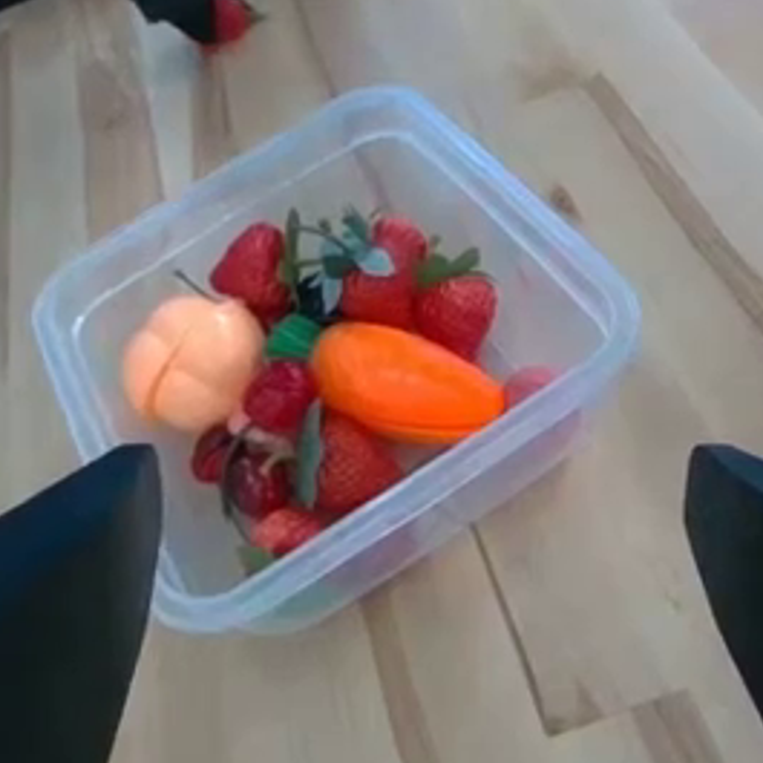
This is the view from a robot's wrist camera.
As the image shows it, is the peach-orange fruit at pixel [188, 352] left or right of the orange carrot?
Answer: left
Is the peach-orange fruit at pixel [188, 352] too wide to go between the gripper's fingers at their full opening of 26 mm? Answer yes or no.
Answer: Yes
